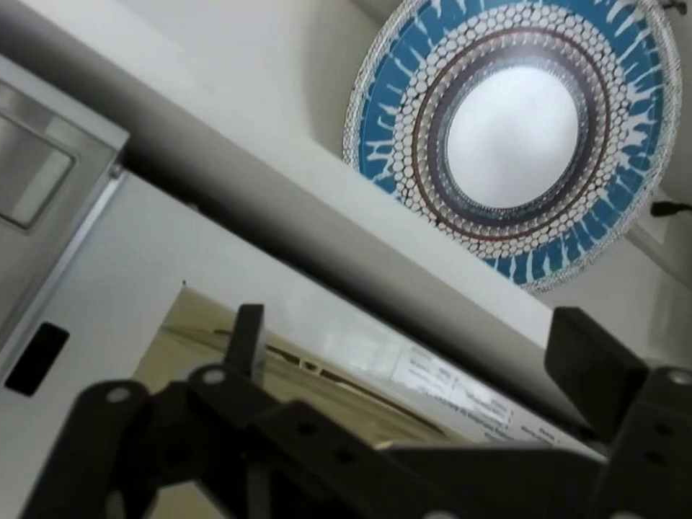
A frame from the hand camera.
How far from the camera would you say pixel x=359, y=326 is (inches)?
The camera sees pixel x=359, y=326 at a depth of 10.1 inches.
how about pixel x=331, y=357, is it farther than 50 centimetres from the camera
No
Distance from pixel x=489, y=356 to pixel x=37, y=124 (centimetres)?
Pixel x=37, y=124 and pixel x=489, y=356 sit about 25.2 centimetres from each other.
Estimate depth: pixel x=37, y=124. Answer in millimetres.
Measured from the camera, pixel x=37, y=124 is 221 millimetres away.
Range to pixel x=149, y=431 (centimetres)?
Pixel x=149, y=431 is at a depth of 10.5 centimetres.
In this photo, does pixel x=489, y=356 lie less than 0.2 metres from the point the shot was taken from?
No
